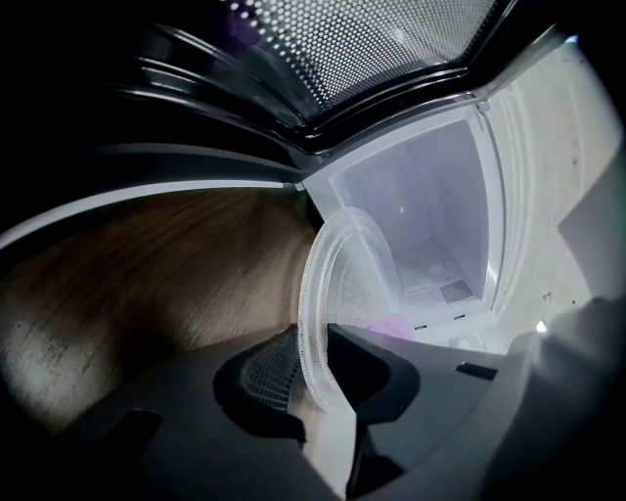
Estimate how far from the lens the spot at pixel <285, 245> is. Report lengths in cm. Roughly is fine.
Around 14 cm.
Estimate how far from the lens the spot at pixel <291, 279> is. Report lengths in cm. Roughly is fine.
Around 13 cm.
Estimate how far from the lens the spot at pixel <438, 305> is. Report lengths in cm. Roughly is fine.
Around 22 cm.
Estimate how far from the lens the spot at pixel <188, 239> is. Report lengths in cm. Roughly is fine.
Around 6 cm.
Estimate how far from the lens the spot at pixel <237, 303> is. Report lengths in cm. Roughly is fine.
Around 8 cm.
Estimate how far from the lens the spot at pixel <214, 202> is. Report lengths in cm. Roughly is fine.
Around 8 cm.
